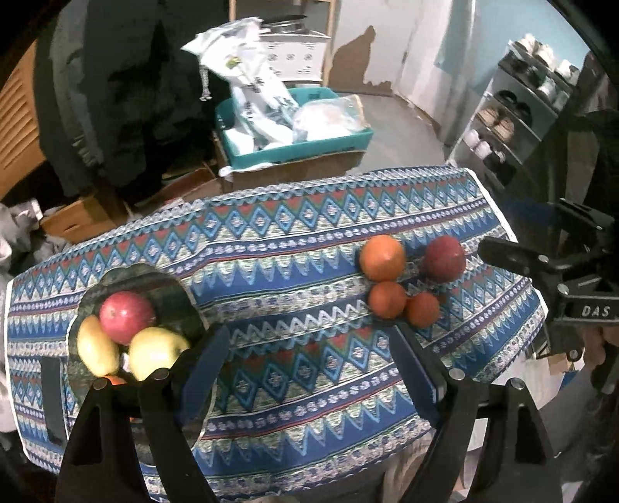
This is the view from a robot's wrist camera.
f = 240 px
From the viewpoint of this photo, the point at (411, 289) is 32.9 cm away.
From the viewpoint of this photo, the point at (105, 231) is 62.9 cm away.
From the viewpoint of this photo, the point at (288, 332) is 26.6 cm away.
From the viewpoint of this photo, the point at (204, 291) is 26.6 cm away.
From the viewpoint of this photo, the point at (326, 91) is 59.3 cm away.
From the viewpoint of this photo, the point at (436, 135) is 130.4 cm away.
